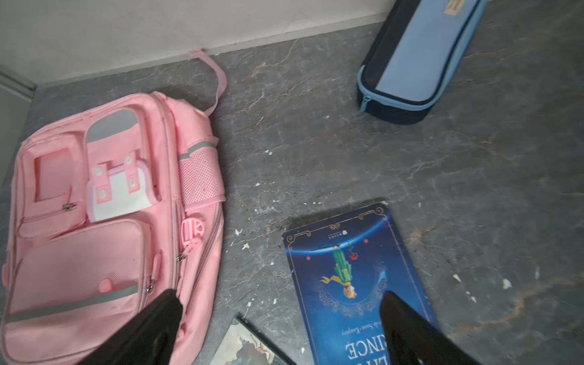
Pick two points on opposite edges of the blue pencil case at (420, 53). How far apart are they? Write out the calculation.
Physical size ≈ 11.3 cm
Endpoints: (379, 32), (455, 71)
Size in pixels = √((455 - 379)² + (71 - 32)²) = 85 px
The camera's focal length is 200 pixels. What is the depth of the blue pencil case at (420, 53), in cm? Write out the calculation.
Depth = focal length · physical size / size in pixels = 200 · 11.3 / 85 = 26.6 cm
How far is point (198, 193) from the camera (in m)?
0.303
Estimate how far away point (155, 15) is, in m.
0.388
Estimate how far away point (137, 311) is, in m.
0.246
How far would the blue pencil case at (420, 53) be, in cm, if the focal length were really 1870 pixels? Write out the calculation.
Depth = focal length · physical size / size in pixels = 1870 · 11.3 / 85 = 248.6 cm
